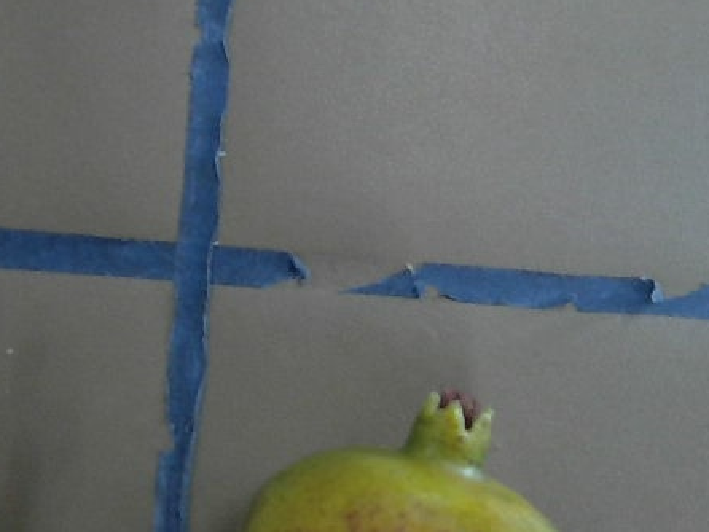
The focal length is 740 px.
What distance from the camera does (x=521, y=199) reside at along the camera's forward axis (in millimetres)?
201

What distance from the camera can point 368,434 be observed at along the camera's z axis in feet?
0.618

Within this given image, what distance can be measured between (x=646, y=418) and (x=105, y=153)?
0.158 metres

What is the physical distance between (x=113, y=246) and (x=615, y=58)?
5.75 inches

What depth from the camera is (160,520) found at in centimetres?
17.8

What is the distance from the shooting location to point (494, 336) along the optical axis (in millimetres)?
197

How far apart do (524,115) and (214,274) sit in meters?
0.095

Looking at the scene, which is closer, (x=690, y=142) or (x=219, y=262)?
(x=219, y=262)

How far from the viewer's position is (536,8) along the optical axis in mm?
207

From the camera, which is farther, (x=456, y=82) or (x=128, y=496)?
(x=456, y=82)

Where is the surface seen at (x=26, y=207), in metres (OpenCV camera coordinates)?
(-0.082, -0.015, 0.180)

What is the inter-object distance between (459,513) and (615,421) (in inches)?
3.17

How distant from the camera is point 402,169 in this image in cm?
19.7

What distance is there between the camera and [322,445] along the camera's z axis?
7.33 inches

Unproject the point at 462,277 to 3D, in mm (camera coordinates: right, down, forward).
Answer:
(29, 3, 196)

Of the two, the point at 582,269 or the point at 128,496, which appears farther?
the point at 582,269

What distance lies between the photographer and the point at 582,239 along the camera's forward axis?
0.203 m

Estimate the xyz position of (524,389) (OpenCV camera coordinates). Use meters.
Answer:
(0.045, 0.032, 0.197)

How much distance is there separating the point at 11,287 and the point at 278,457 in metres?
0.078

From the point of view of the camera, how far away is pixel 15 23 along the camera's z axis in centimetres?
18.4
